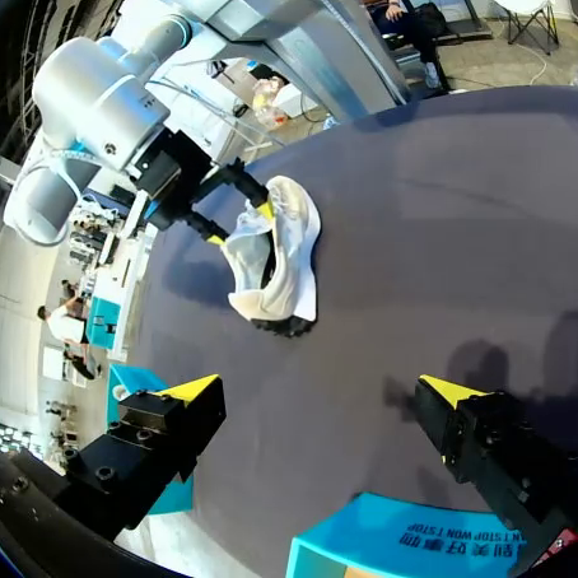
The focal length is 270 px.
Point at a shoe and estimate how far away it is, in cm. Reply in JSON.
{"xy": [267, 252], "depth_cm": 43.0}
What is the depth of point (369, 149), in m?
0.44
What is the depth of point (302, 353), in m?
0.39
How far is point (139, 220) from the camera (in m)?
3.43
